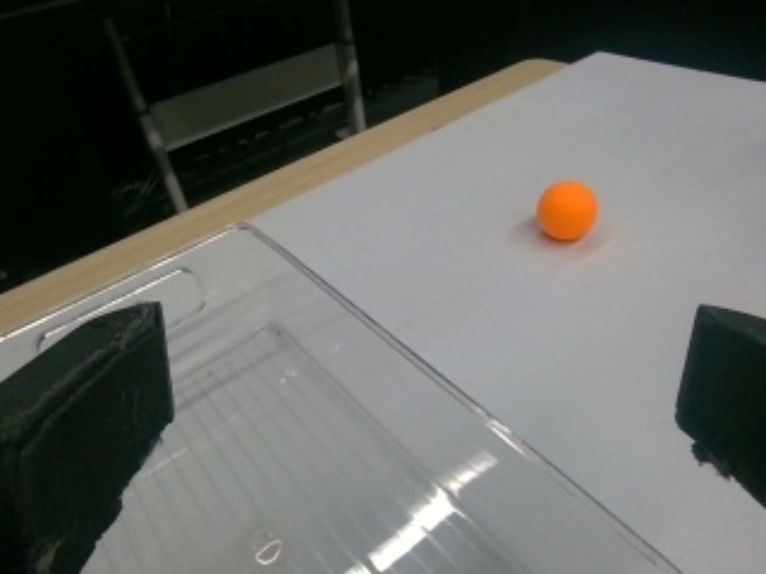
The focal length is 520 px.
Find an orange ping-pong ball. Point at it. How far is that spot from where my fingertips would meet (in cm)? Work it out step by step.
Where the fingertips would meet: at (422, 321), depth ≈ 11.4 cm
Orange ping-pong ball: at (566, 206), depth ≈ 35.0 cm
Forward = object depth − fingertip depth = 35.0 − 11.4 = 23.6 cm
Right of the fingertips ≈ 11.7 cm
Down from the fingertips ≈ -6.2 cm
Distance = √(forward² + right² + down²) = √(23.6² + 11.7² + (-6.2)²) = 27.1 cm
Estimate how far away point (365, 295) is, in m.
0.354
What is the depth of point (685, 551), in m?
0.212
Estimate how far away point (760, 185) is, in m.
0.400
